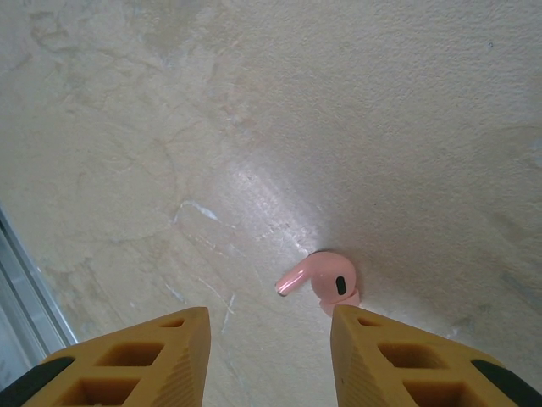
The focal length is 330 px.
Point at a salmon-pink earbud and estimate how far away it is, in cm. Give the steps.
Position in the image: (326, 282)
Endpoints: (293, 267), (359, 295)
Size in pixels = √((359 - 293)² + (295 - 267)²) = 72 px
Actual size ≈ 2.6 cm
Depth = focal length · actual size / size in pixels = 330 · 2.6 / 72 = 11.9 cm
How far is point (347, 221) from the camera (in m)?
0.115
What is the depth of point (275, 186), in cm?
12.8
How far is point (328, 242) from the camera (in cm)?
11.9
